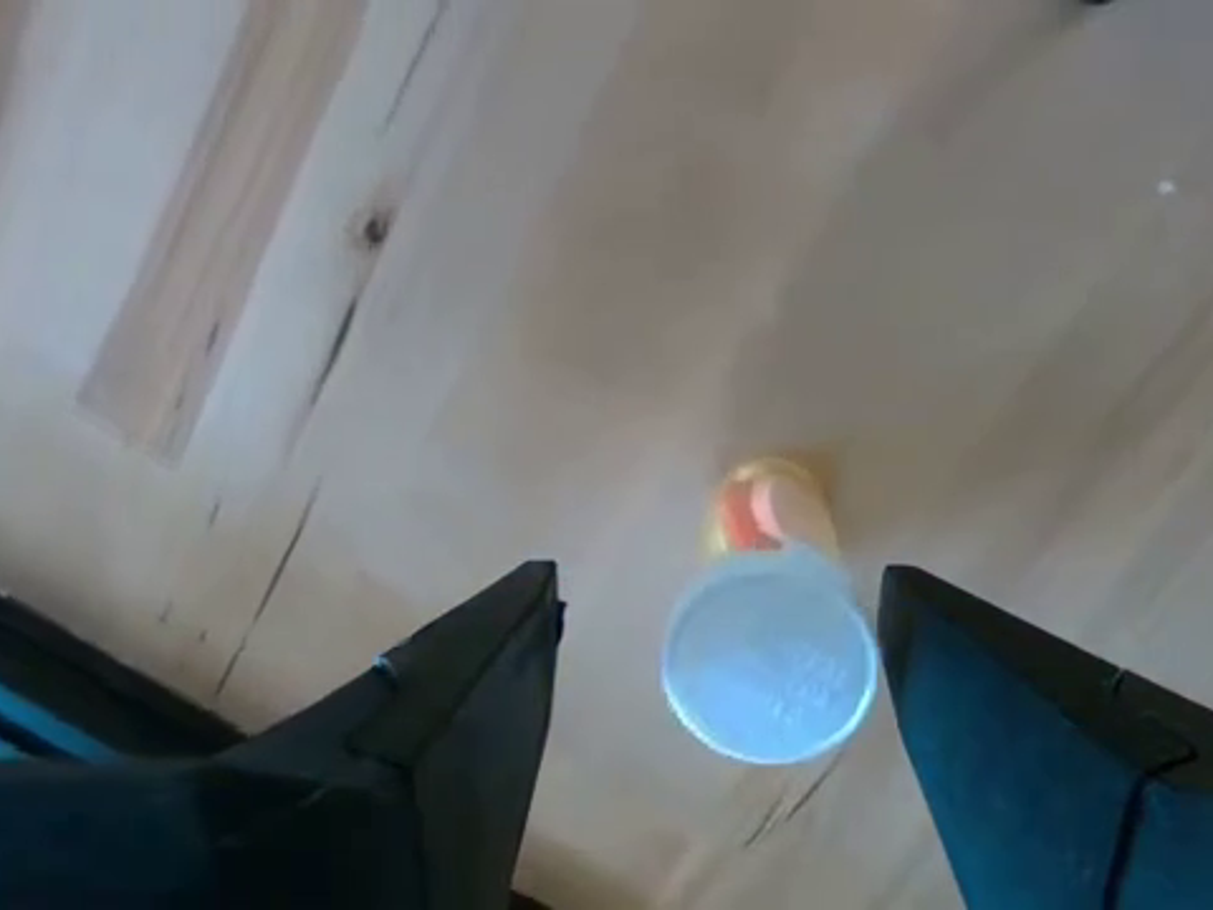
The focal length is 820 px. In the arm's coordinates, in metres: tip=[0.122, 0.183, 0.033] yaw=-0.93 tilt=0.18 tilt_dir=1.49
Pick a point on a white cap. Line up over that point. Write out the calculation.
White cap: at (769, 666)
Spot straight below the gripper: (735, 604)
Offset right in the image ≈ 0.005 m
Offset up in the image ≈ -0.007 m
Image right, in the arm's axes = (cos(yaw), sin(yaw)) = (cos(-0.93), sin(-0.93)) = (0.598, -0.802)
Image up, in the arm's axes = (-sin(yaw), cos(yaw)) = (0.802, 0.598)
Move = offset right · image right + offset up · image up = 0.005 · (0.598, -0.802) + (-0.007) · (0.802, 0.598) = (-0.003, -0.008) m
Target = tip + move = (0.122, 0.183) + (-0.003, -0.008) = (0.119, 0.175) m
Distance to move = √((-0.003)² + (-0.008)²) = 0.009 m
Lined up already (within 0.02 m)? 0.009 < 0.02, so yes
